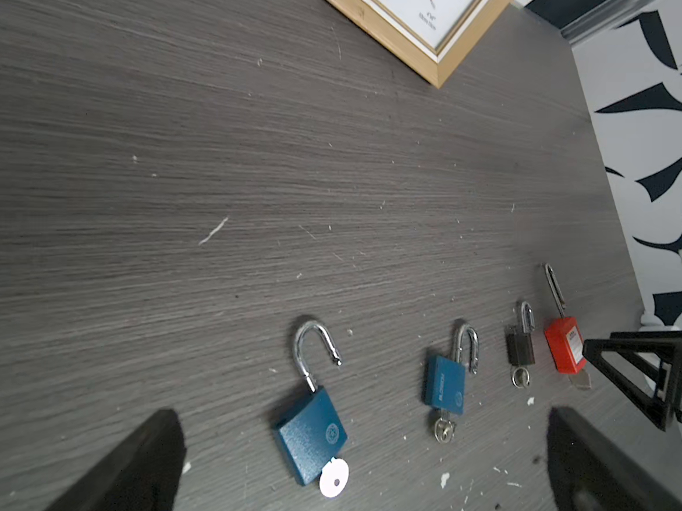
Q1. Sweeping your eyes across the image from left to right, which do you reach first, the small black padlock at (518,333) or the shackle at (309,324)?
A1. the shackle

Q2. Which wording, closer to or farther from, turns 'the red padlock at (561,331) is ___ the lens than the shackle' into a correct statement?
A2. farther from

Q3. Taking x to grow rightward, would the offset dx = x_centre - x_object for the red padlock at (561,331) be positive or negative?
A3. negative

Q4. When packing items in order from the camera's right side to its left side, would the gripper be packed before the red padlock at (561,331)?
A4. no

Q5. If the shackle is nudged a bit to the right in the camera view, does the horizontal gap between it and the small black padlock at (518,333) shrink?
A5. yes

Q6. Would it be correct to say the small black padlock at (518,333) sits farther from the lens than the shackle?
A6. yes

